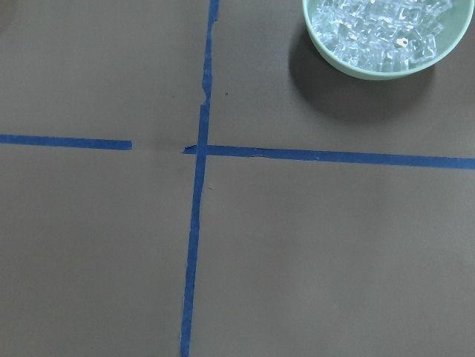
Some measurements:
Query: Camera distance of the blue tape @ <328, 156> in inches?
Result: Approximately 12.9 inches.
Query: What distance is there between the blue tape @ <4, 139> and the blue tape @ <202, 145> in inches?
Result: Approximately 8.4 inches.
